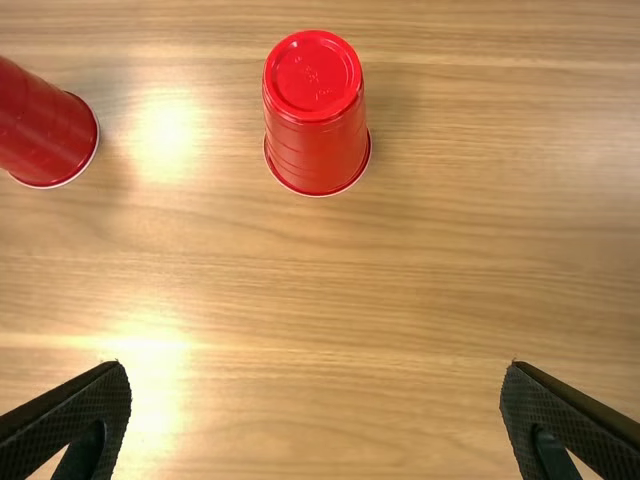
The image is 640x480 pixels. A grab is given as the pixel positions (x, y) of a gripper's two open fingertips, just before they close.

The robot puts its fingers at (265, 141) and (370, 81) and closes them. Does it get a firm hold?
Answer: Yes

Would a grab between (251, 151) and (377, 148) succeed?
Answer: No

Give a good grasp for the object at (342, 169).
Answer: [[251, 117], [375, 110]]

